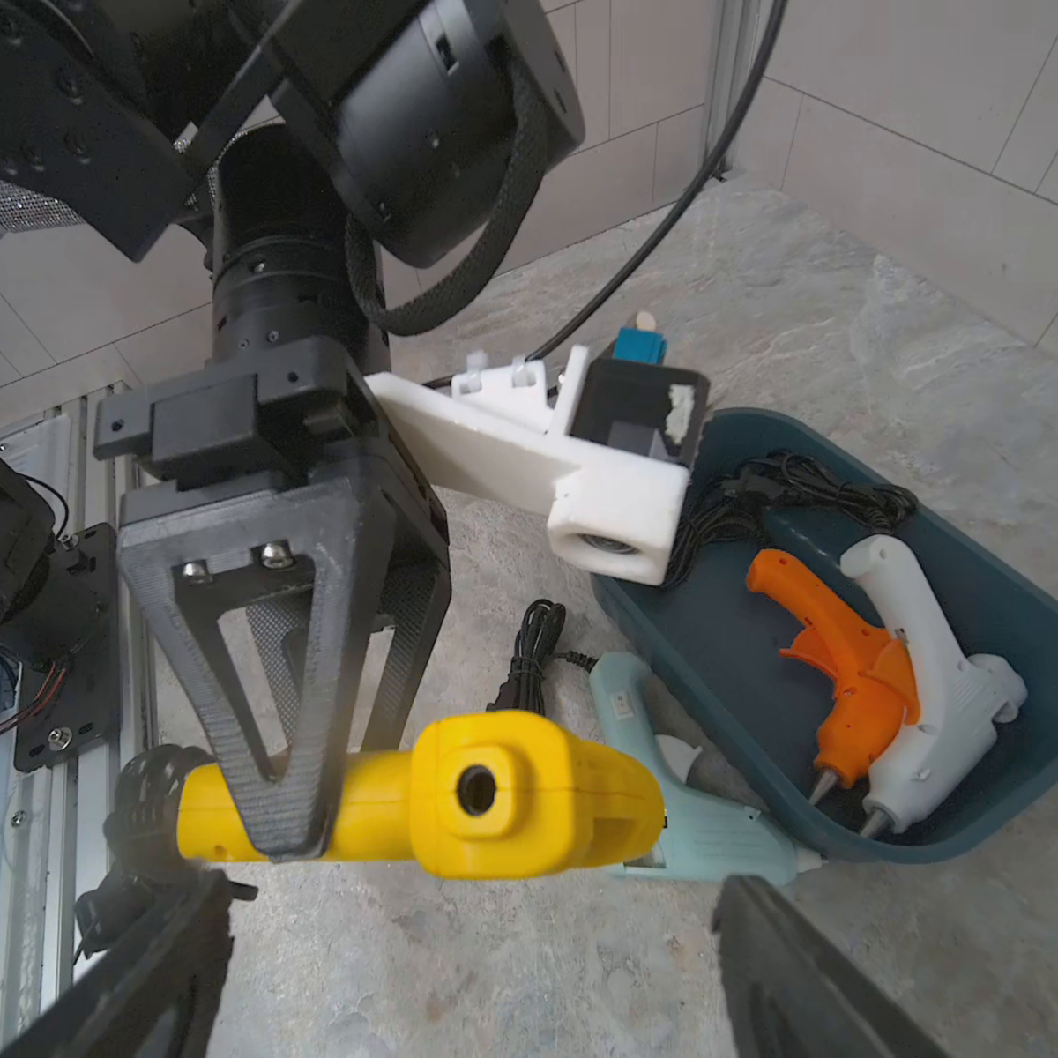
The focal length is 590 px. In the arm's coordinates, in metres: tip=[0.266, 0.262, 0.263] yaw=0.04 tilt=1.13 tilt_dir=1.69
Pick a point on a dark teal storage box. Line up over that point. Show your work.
Dark teal storage box: at (711, 633)
Going straight down, the gripper lands at: (554, 1005)
Error right in the image ≈ 0.115 m
Error up in the image ≈ 0.182 m
Image right, in the arm's axes = (cos(yaw), sin(yaw)) = (cos(0.04), sin(0.04)) = (0.999, 0.040)
Image up, in the arm's axes = (-sin(yaw), cos(yaw)) = (-0.040, 0.999)
Move = error right × image right + error up × image up = 0.115 × (0.999, 0.040) + 0.182 × (-0.040, 0.999) = (0.108, 0.186) m
New position = tip + move = (0.266, 0.262) + (0.108, 0.186) = (0.374, 0.448) m
Distance to move = √(0.108² + 0.186²) = 0.215 m
Lined up to begin with (within 0.02 m)? 0.215 ≥ 0.02, so no
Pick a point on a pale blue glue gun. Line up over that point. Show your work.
Pale blue glue gun: at (722, 839)
Going straight down, the gripper lands at: (554, 1005)
Error right in the image ≈ 0.091 m
Error up in the image ≈ 0.062 m
Image right, in the arm's axes = (cos(yaw), sin(yaw)) = (cos(0.04), sin(0.04)) = (0.999, 0.040)
Image up, in the arm's axes = (-sin(yaw), cos(yaw)) = (-0.040, 0.999)
Move = error right × image right + error up × image up = 0.091 × (0.999, 0.040) + 0.062 × (-0.040, 0.999) = (0.088, 0.066) m
New position = tip + move = (0.266, 0.262) + (0.088, 0.066) = (0.354, 0.328) m
Distance to move = √(0.088² + 0.066²) = 0.110 m
Lined up to begin with (within 0.02 m)? 0.110 ≥ 0.02, so no
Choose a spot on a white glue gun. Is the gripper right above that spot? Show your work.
White glue gun: at (969, 689)
Going straight down, the gripper lands at: (554, 1005)
Error right in the image ≈ 0.217 m
Error up in the image ≈ 0.116 m
Image right, in the arm's axes = (cos(yaw), sin(yaw)) = (cos(0.04), sin(0.04)) = (0.999, 0.040)
Image up, in the arm's axes = (-sin(yaw), cos(yaw)) = (-0.040, 0.999)
Move = error right × image right + error up × image up = 0.217 × (0.999, 0.040) + 0.116 × (-0.040, 0.999) = (0.212, 0.125) m
New position = tip + move = (0.266, 0.262) + (0.212, 0.125) = (0.478, 0.387) m
Distance to move = √(0.212² + 0.125²) = 0.246 m
Lined up (within 0.02 m)? 0.246 ≥ 0.02, so no
